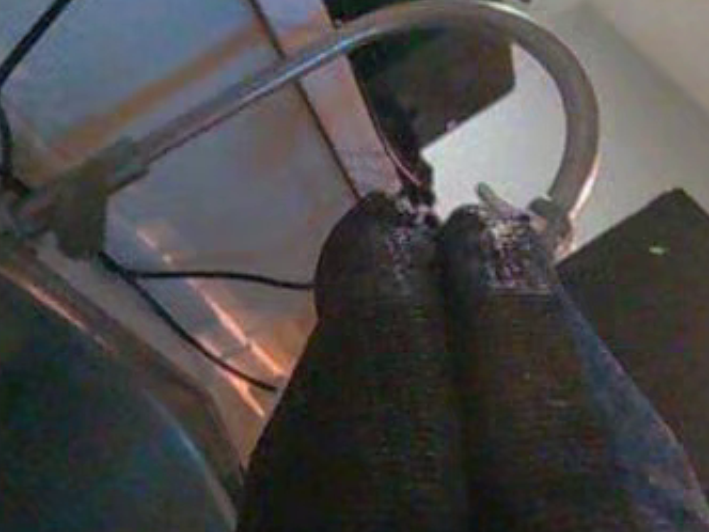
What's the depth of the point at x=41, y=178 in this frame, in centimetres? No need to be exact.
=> 54 centimetres
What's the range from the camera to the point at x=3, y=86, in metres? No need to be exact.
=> 0.49 metres
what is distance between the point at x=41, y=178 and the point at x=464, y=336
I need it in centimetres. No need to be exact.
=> 52 centimetres
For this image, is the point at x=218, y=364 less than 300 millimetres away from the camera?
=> no
